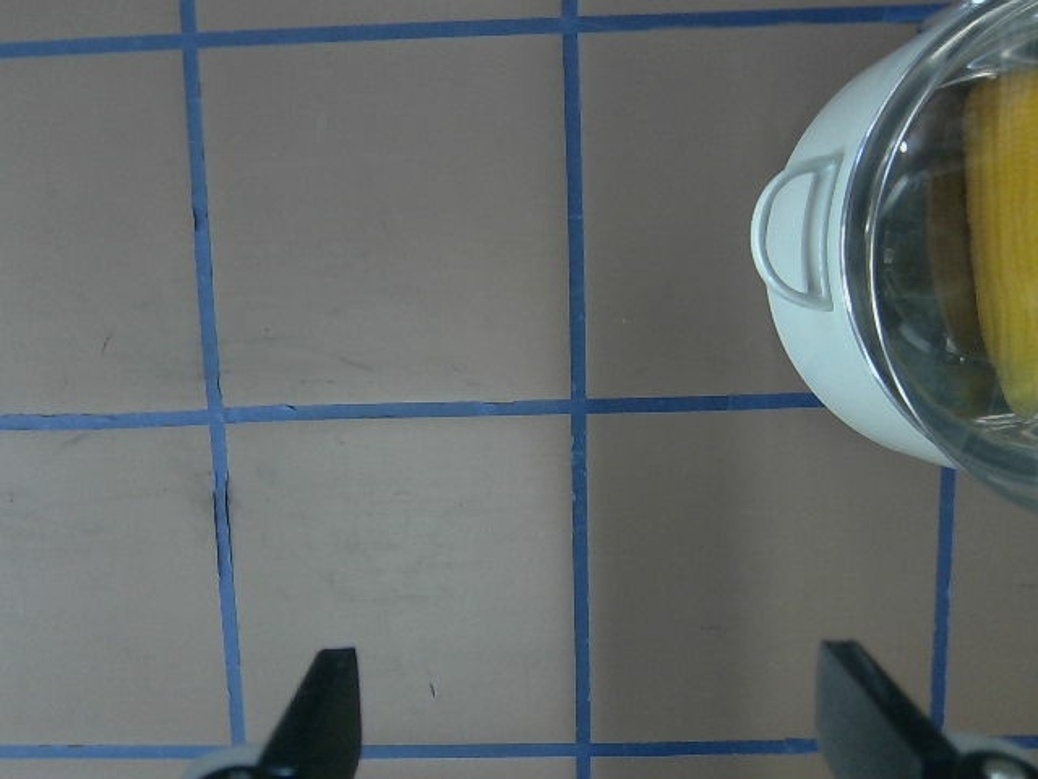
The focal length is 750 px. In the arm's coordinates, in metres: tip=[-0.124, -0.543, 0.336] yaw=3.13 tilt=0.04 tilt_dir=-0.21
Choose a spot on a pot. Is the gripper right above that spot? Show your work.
Pot: at (811, 356)
Spot straight below the gripper: (561, 429)
Gap right in the image: about 0.140 m
Gap up in the image: about 0.051 m
Image right, in the arm's axes = (cos(yaw), sin(yaw)) = (cos(3.13), sin(3.13)) = (-1.000, 0.012)
Image up, in the arm's axes = (-sin(yaw), cos(yaw)) = (-0.012, -1.000)
Move = gap right * image right + gap up * image up = 0.140 * (-1.000, 0.012) + 0.051 * (-0.012, -1.000) = (-0.141, -0.049) m
Goal = tip + move = (-0.124, -0.543) + (-0.141, -0.049) = (-0.265, -0.592) m
Length of the move = sqrt((-0.141)^2 + (-0.049)^2) = 0.149 m
Lined up (within 0.02 m)? 0.149 >= 0.02, so no
